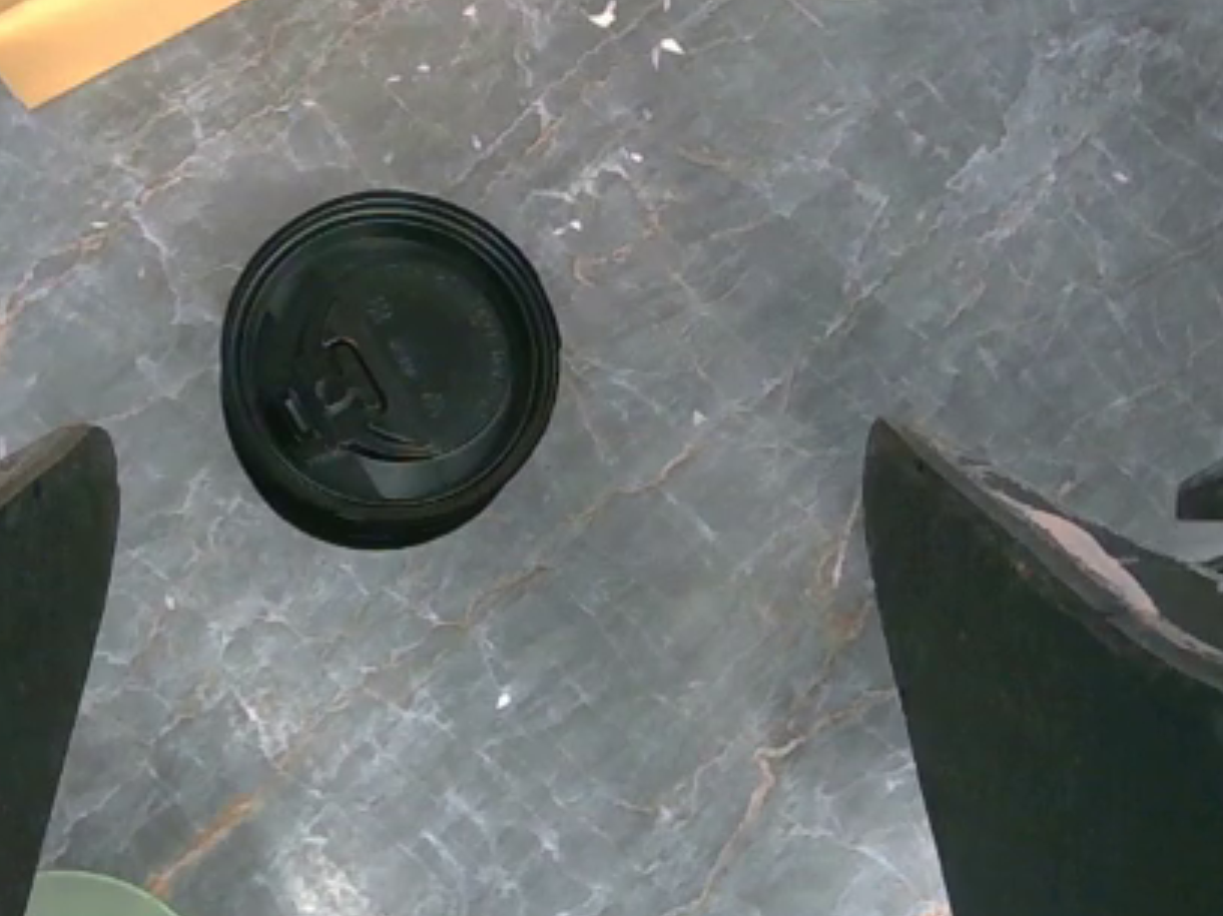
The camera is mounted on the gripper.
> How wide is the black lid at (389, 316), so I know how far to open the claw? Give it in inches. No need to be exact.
4 in
